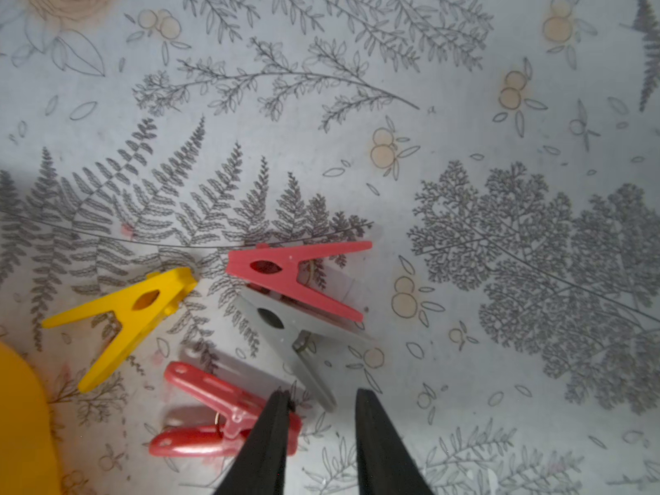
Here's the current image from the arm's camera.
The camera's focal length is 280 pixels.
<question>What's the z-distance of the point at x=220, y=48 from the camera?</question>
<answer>4.7 in</answer>
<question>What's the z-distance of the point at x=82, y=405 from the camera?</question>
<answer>4.3 in</answer>
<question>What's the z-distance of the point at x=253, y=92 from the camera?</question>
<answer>4.7 in</answer>
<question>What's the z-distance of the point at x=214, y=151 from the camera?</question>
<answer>4.6 in</answer>
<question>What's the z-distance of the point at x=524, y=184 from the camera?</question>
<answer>4.8 in</answer>
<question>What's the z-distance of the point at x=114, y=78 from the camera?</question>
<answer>4.6 in</answer>
